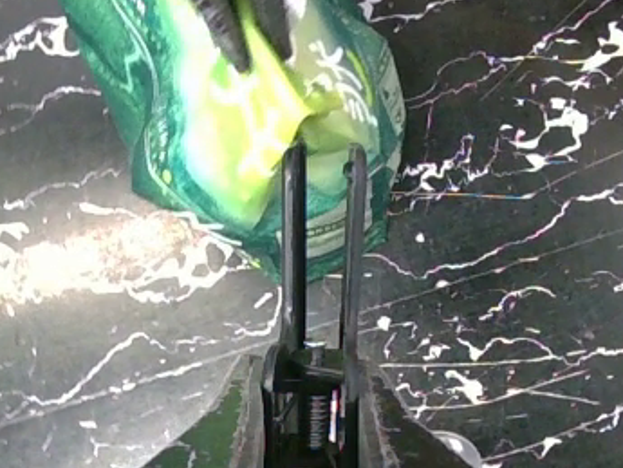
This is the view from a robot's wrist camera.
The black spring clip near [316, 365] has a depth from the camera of 13 cm.
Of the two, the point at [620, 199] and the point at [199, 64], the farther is the point at [620, 199].
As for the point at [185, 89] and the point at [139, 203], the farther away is the point at [139, 203].
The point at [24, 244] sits 40 cm from the camera.
